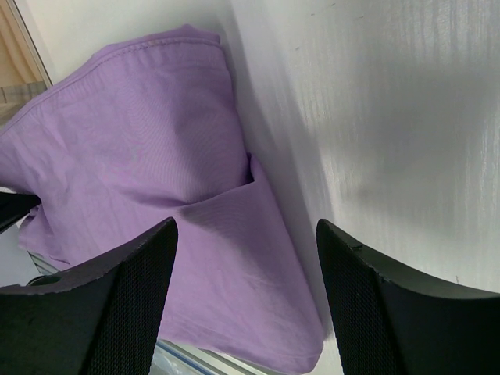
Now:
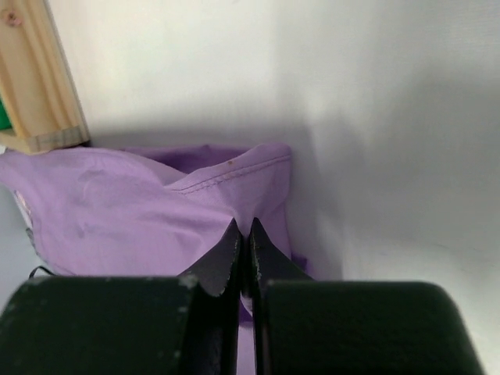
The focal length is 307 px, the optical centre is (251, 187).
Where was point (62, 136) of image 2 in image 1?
[28, 90]
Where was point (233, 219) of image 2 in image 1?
moved
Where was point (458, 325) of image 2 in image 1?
on the gripper
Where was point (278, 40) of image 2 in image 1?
out of view
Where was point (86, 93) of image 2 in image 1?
[44, 43]
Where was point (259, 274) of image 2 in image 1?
on the gripper
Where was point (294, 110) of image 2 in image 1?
out of view
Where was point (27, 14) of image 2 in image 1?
out of view
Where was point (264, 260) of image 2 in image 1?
on the gripper
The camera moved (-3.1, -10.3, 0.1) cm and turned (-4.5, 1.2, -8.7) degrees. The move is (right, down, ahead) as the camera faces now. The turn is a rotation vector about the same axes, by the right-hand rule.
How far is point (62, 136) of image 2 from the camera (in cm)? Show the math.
Same point in image 1: (28, 90)
Lens distortion: small
With the camera's turn undone = (28, 90) rotated by (4.5, -1.2, 8.7) degrees = (30, 26)
Parallax in y = 26 - 136 = -110 px
Pixels from centre = 26 - 187 = -161 px
Depth = (focal length × move down - pixels from centre × move ahead) / parallax = (307 × (-10.3) - (-161) × 0.1) / (-110) = (-3162.1 - (-16.1)) / (-110) = -3146 / (-110) = 28.6 cm
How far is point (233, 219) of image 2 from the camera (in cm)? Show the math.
Same point in image 1: it moved, so can't triangulate
Depth ≈ 14.0 cm
